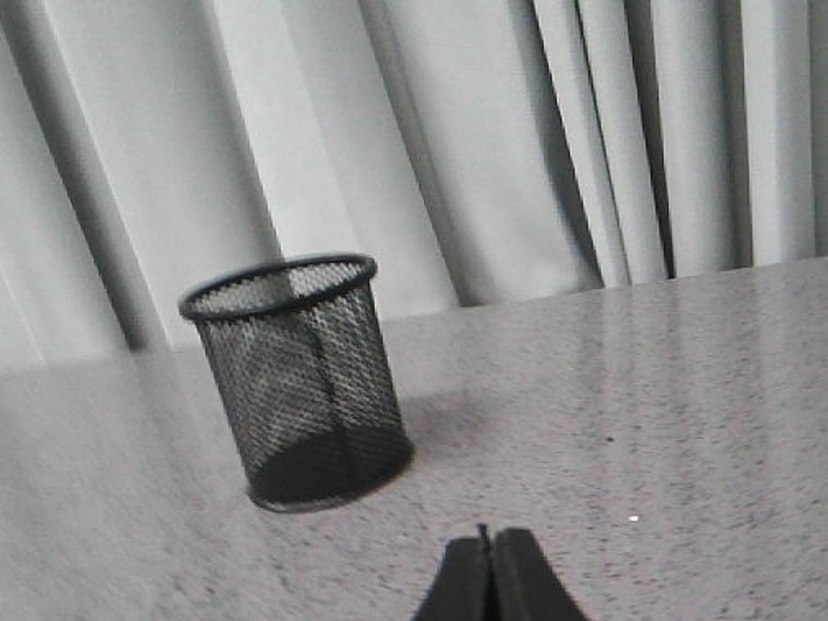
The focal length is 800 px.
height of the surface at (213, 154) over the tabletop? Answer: 0.143 m.
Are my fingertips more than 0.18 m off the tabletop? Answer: No.
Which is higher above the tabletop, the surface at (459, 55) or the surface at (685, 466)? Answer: The surface at (459, 55).
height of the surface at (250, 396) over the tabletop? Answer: 0.056 m.
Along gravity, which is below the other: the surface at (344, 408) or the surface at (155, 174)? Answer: The surface at (344, 408).
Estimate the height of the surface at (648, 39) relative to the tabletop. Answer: 0.164 m.
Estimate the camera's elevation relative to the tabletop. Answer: 0.169 m.
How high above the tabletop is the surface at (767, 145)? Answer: 0.079 m.
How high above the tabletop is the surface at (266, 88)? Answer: 0.182 m.
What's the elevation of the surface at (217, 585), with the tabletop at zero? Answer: 0.000 m.
